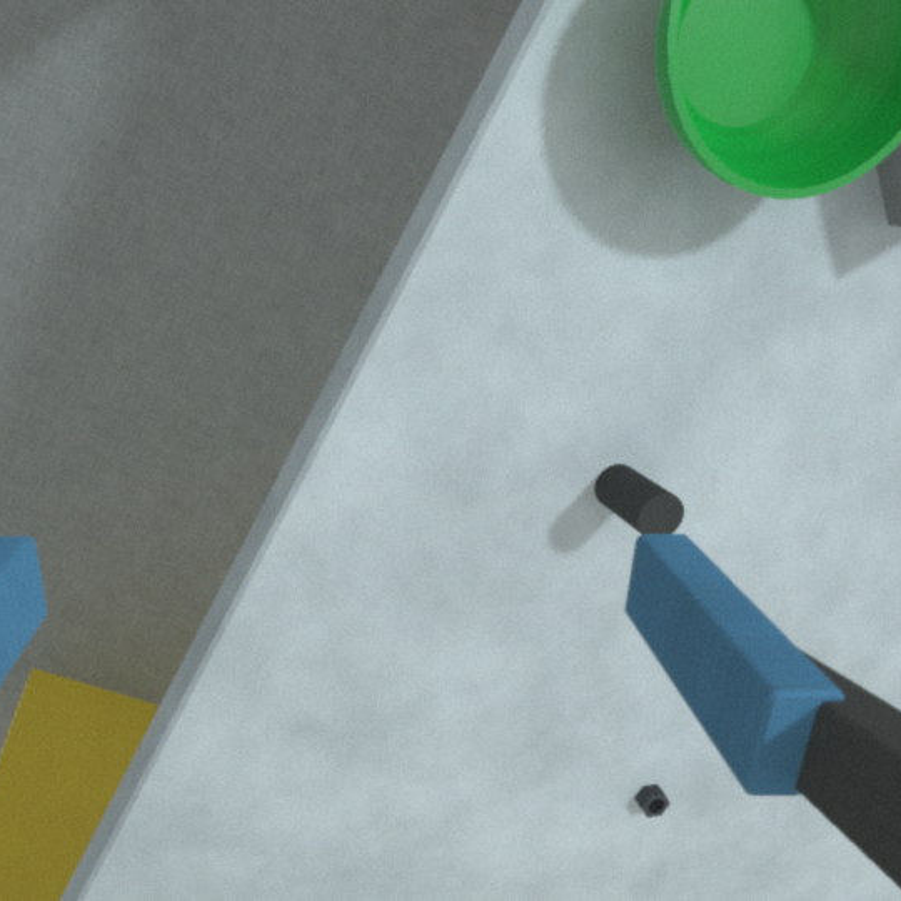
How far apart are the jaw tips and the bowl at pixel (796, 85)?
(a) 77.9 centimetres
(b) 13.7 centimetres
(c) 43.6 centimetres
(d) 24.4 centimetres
d
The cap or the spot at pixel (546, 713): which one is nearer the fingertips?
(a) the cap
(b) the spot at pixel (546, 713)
a
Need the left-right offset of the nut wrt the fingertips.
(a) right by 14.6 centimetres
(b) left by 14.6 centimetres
a
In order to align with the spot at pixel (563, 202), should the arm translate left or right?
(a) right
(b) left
a
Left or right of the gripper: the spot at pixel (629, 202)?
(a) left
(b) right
b
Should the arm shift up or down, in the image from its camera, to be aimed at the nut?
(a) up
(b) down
b
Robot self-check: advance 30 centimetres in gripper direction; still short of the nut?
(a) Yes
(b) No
b
